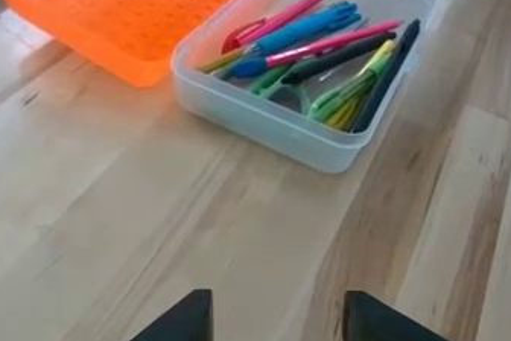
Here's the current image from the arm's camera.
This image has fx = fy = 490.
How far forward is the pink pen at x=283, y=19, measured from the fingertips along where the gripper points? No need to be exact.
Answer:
0.33m along the approach axis.
